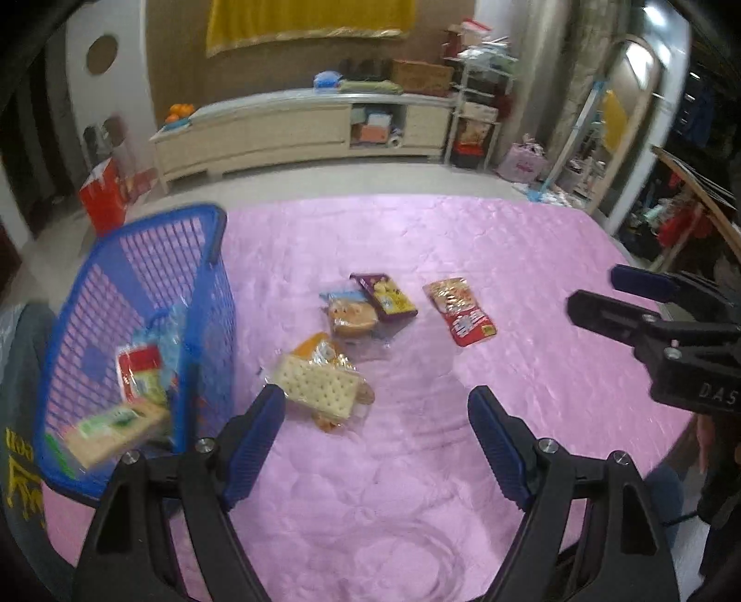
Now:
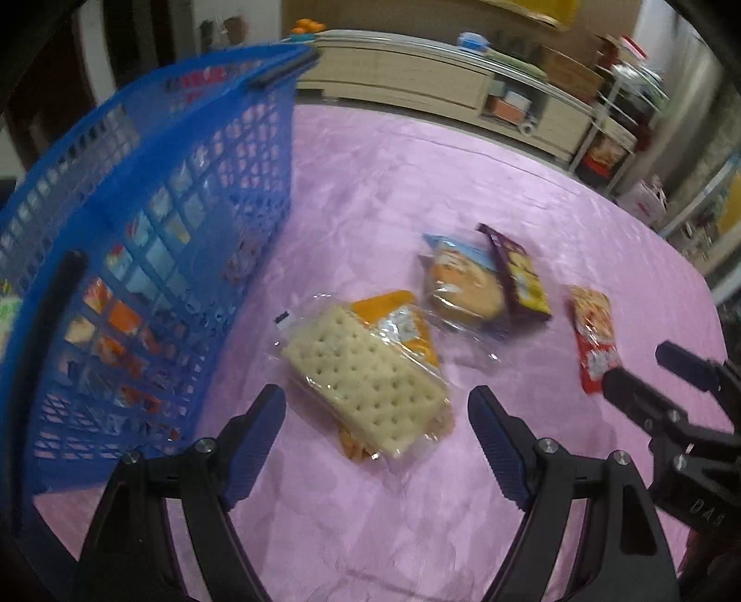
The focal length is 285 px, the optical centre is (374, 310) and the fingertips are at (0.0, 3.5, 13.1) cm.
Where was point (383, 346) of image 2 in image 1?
[317, 366]
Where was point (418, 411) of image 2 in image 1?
[348, 390]
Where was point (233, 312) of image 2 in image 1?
[230, 380]
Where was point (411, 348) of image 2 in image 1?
[333, 362]
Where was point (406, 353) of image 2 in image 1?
[331, 365]
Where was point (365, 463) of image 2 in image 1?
[334, 431]
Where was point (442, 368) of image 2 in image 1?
[354, 366]
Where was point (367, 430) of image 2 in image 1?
[325, 410]
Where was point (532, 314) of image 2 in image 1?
[400, 316]
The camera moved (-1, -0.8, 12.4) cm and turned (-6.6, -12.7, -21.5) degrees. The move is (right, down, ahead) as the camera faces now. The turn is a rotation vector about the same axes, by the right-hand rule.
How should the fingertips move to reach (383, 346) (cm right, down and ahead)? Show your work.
In image 1: (317, 366)
Lens distortion: too large to triangulate
Depth by eye ≈ 14.0 cm
Right of the camera = (x - centre x) · depth / focal length = (383 - 374) · 14.0 / 285 = 0.4 cm
Down from the camera = (y - centre y) · depth / focal length = (346 - 310) · 14.0 / 285 = 1.8 cm
Offset = (right, down, depth) - fingertips = (0.4, 1.8, 14.0) - (0.0, 3.5, 13.1) = (0.4, -1.7, 0.9) cm
Between the fingers? maybe
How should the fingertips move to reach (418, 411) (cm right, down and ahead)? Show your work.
In image 1: (348, 390)
Lens distortion: small
With the camera's turn undone = (348, 390) rotated by (6.6, 12.7, 21.5) degrees = (389, 353)
Disparity in y = 353 - 411 = -58 px
Pixels from centre = 353 - 310 = 43 px
Depth = (focal length · move down - pixels from centre · move ahead) / disparity = (285 · (-0.8) - 43 · 12.4) / (-58) = (-228 - 533.2) / (-58) = -761.2 / (-58) = 13.1 cm
Right of the camera ≈ 2.1 cm
Down from the camera ≈ 4.9 cm
Offset = (right, down, depth) - fingertips = (2.1, 4.9, 13.1) - (0.0, 3.5, 13.1) = (2.1, 1.4, 0.0) cm
Between the fingers? maybe
